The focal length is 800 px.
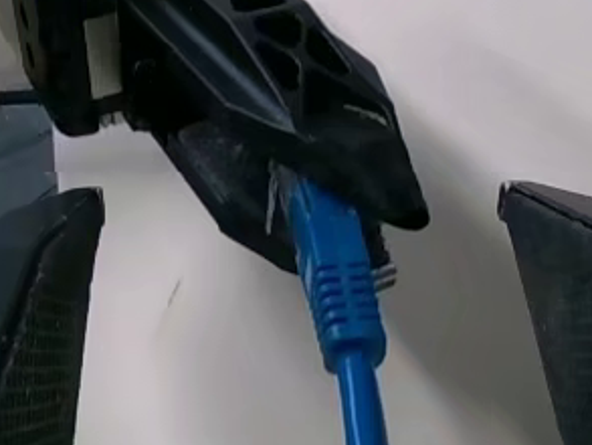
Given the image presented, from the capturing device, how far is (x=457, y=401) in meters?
0.201

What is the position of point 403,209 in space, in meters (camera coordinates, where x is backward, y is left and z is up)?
(-0.118, -0.015, 0.002)

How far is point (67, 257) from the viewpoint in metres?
0.083

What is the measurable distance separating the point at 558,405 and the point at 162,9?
3.75 inches

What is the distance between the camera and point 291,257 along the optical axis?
14.3 centimetres

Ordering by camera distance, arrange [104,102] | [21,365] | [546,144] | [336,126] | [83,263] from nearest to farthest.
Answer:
[21,365], [83,263], [336,126], [104,102], [546,144]

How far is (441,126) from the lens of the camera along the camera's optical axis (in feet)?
0.844

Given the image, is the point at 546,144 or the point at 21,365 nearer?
the point at 21,365

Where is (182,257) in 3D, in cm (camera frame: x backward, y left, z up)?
(-27.5, 3.9, -1.2)

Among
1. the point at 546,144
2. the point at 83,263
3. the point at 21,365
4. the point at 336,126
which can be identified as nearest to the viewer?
the point at 21,365

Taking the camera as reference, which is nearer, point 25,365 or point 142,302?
point 25,365

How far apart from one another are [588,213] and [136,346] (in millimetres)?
196

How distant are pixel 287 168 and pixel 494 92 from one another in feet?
0.495

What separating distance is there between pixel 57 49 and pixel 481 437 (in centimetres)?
12.9

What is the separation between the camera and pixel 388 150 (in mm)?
120

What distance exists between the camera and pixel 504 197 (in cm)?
10.6

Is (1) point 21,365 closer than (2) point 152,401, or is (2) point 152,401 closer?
(1) point 21,365

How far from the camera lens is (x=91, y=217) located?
0.316 ft

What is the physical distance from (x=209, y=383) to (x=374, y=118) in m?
0.134

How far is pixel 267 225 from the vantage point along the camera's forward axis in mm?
141

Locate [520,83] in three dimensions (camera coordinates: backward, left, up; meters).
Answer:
(-0.254, -0.070, 0.044)

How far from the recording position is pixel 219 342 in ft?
0.805
